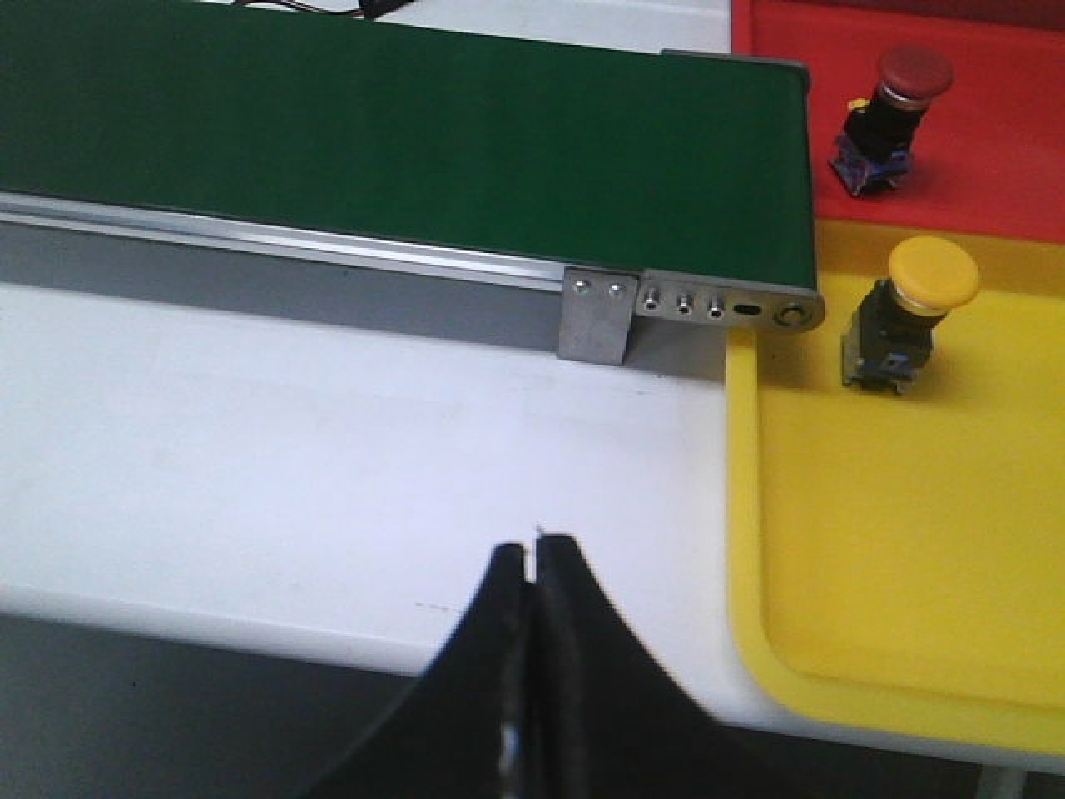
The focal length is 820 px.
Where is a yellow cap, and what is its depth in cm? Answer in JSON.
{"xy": [934, 273], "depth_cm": 34.5}
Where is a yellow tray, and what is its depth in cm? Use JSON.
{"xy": [896, 523], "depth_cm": 36.4}
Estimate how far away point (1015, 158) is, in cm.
49.6
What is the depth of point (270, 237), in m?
0.367
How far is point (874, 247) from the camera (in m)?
0.432
